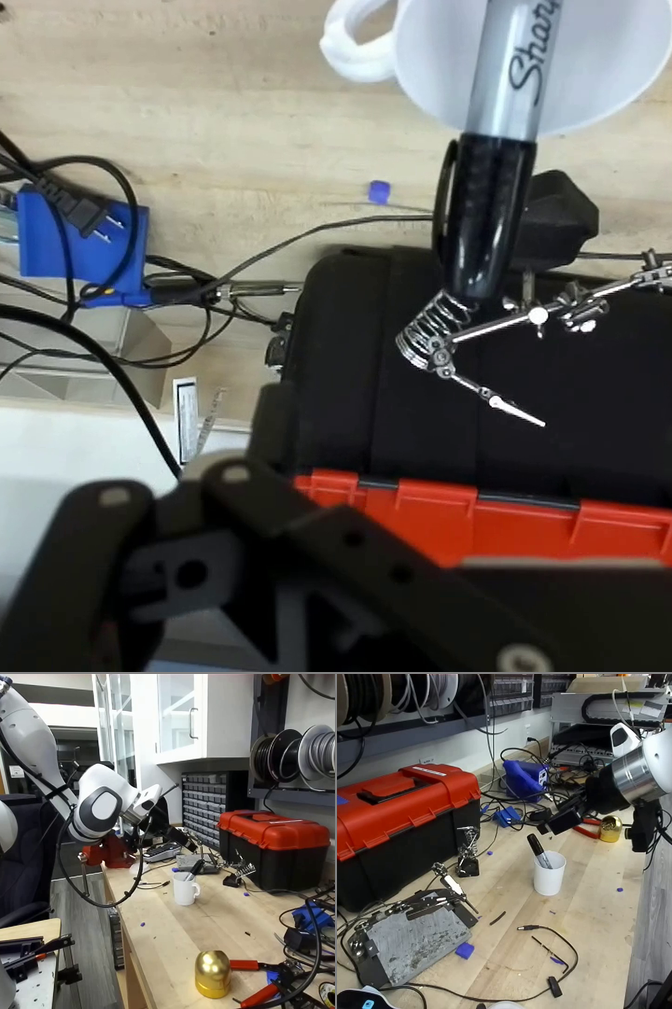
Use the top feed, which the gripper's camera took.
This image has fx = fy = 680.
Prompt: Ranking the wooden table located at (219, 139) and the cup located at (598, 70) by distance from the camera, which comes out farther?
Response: the wooden table

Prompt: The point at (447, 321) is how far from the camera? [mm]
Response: about 401mm

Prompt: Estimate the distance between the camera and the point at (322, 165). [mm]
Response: about 390mm

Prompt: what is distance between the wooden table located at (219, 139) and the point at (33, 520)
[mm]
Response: about 545mm

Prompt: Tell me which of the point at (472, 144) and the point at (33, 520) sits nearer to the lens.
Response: the point at (472, 144)

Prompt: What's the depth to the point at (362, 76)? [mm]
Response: about 209mm

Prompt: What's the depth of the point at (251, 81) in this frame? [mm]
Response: about 330mm

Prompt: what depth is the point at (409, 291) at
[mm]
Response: about 452mm

